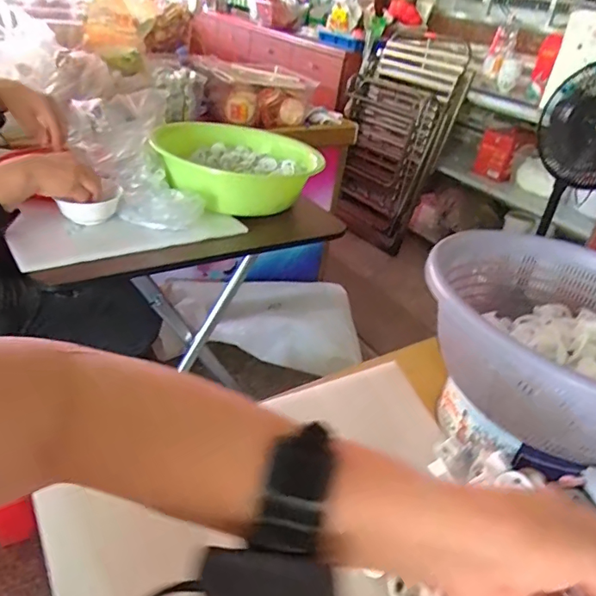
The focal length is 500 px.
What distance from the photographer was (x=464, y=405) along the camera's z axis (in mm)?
502

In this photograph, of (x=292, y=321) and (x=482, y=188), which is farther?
(x=482, y=188)

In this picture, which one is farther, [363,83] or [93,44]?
[363,83]

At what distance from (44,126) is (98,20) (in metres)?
0.540

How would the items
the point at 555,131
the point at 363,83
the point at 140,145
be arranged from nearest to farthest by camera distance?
the point at 140,145, the point at 555,131, the point at 363,83

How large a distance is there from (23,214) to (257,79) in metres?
0.960

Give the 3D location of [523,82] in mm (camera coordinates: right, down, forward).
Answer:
(1004, -962, 2222)

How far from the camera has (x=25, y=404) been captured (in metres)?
0.244

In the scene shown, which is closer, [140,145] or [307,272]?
[140,145]

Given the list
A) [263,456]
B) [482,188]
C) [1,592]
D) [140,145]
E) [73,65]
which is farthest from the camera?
[482,188]

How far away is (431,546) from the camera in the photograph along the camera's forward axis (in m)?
0.243

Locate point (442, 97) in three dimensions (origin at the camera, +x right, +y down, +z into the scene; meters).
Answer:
(0.676, -0.939, 2.337)

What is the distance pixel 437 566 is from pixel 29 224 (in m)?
0.800

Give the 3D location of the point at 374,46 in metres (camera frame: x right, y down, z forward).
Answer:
(0.386, -1.271, 2.523)

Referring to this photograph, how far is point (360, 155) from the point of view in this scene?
2526 mm

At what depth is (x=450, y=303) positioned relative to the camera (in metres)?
0.465

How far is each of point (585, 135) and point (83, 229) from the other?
48.62 inches

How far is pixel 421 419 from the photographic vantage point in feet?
1.701

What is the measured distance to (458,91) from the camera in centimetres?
216.4

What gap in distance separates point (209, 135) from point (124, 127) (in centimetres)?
24.8

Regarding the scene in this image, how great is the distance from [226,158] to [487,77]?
1853mm

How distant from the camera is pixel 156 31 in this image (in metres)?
1.644

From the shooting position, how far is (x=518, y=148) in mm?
2176
